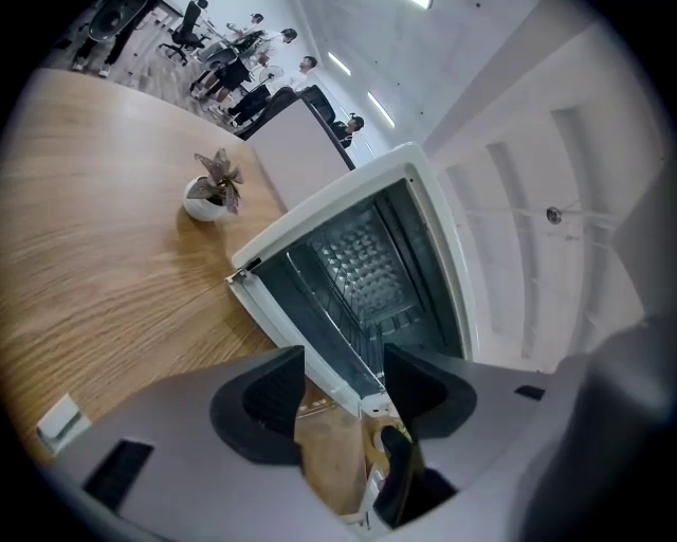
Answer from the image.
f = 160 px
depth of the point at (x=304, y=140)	0.417 m.
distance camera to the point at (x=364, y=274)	0.439 m.
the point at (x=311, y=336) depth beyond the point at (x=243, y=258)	0.054 m.
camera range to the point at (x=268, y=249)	0.172 m.
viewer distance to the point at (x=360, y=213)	0.381 m.
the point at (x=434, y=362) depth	0.058 m.
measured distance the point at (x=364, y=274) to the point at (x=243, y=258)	0.321 m.
